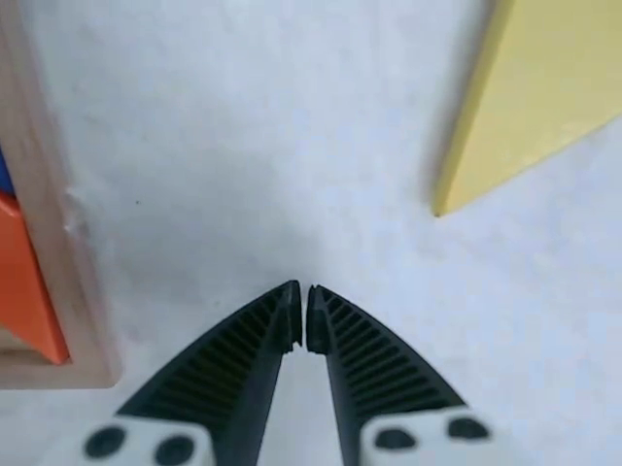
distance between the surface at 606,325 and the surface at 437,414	3.1 in.
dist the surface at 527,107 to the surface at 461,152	0.7 in.
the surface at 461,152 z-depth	4.1 in.
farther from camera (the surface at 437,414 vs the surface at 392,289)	The surface at 392,289.
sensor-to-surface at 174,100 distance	4.2 in.
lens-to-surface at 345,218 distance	4.6 in.
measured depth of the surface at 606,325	5.1 in.
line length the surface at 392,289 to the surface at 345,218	1.0 in.
